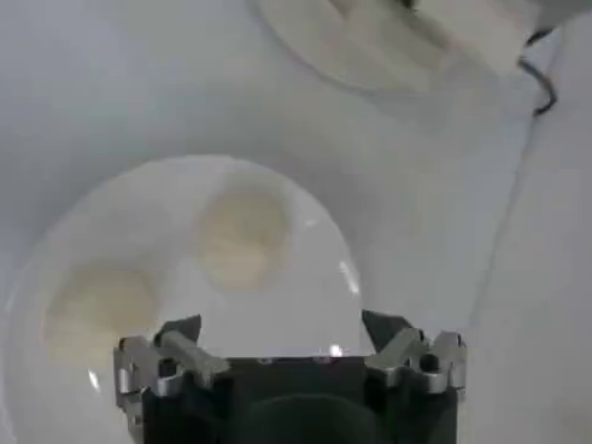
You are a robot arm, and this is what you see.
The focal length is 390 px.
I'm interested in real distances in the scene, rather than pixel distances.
distance from the spot at [506, 187] to the spot at [146, 110] is roughly 446 millimeters
distance from the spot at [437, 226] to the spot at [205, 139] is roughly 285 millimeters
distance from the spot at [508, 212] to the spot at [86, 354] is roughly 505 millimeters
Of the spot at [86, 354] and the spot at [563, 29], nearest the camera position is the spot at [86, 354].
